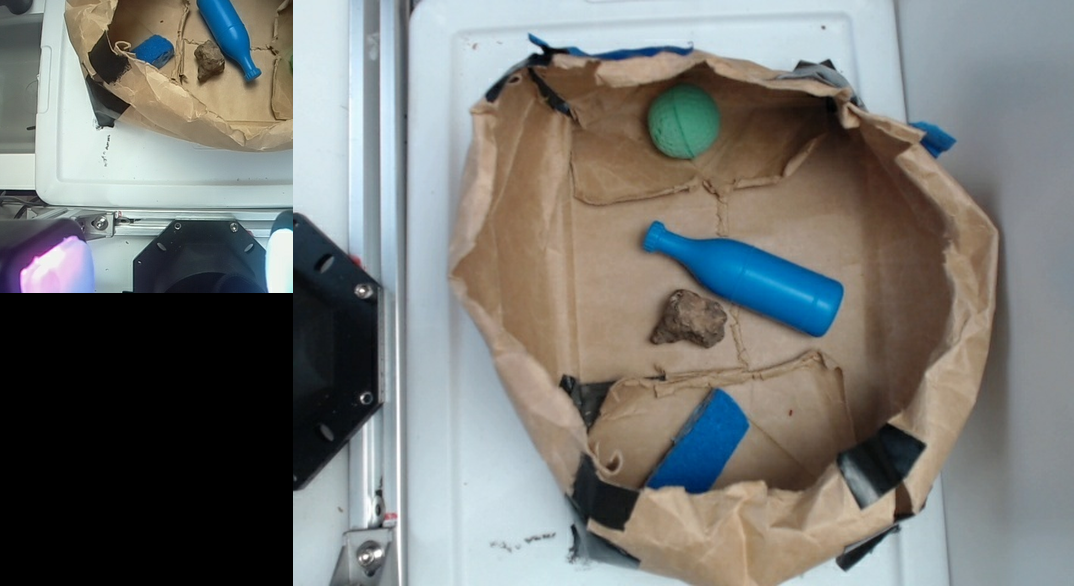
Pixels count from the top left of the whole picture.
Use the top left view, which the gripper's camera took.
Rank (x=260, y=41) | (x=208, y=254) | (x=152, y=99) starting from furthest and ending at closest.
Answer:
(x=260, y=41) → (x=208, y=254) → (x=152, y=99)

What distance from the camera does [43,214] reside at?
0.299 metres

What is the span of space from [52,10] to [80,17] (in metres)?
0.155

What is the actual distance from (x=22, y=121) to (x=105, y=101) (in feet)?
0.659

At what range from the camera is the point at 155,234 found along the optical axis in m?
0.278

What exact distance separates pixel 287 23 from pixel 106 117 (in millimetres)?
231

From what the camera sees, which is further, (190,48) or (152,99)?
(190,48)

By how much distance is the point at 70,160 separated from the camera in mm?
292

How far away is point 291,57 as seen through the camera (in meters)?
0.254

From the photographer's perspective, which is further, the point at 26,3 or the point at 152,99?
the point at 26,3

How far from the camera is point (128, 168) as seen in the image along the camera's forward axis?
28.3 cm

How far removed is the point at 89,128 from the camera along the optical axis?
29.2 centimetres

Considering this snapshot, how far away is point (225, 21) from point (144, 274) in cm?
27.9

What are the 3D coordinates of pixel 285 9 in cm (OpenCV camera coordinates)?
(15.5, -15.5, 25.5)

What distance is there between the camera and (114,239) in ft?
0.951

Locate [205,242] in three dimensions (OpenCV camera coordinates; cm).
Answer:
(6.0, 10.0, 25.3)

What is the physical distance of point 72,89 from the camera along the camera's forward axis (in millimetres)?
297
